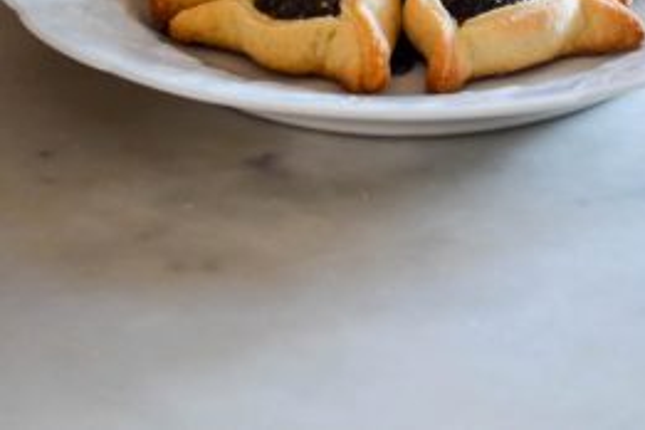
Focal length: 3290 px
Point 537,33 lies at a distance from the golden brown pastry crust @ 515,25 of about seven millimetres.
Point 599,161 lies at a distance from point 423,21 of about sixty-nine millimetres.
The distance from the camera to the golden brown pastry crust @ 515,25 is nine hundred ninety-four millimetres.
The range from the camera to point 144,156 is one thousand eleven millimetres.
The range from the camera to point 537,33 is nine hundred ninety-six millimetres.
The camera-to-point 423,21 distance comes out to one thousand one millimetres.
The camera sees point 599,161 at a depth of one thousand four millimetres.
